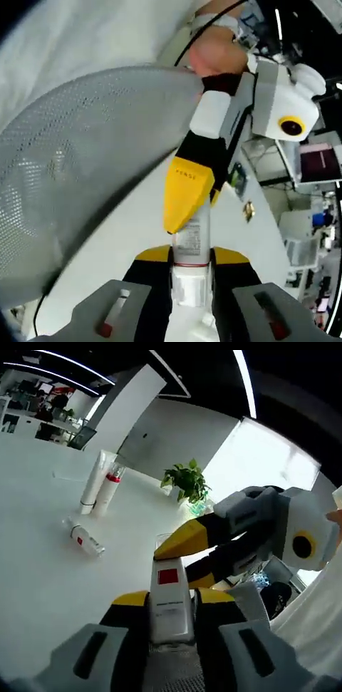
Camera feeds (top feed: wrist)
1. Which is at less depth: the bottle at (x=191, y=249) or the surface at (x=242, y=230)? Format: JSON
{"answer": "bottle at (x=191, y=249)"}
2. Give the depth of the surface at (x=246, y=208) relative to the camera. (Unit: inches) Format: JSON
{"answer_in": 17.1}
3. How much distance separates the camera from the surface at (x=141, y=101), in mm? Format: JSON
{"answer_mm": 159}
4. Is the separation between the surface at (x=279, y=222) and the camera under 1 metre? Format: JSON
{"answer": false}
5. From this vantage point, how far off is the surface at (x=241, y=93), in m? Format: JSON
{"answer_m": 0.090}
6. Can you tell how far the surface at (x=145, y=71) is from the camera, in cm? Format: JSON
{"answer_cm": 12.6}
